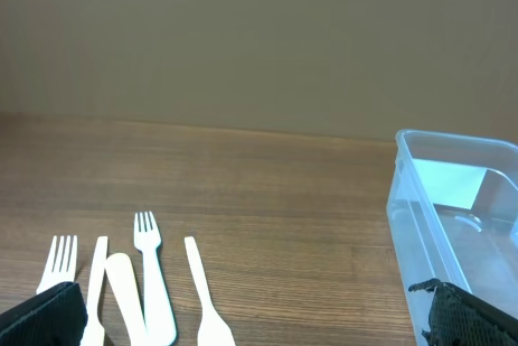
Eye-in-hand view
In an image editor, if I drag the gripper horizontally until it overlaps the white handle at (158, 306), which direction, left or right, do I drag? Answer: Left
If something struck the container at (496, 231) on its left as seen in the photo, would the container at (496, 231) move toward the middle or the edge of the frame? Answer: The edge
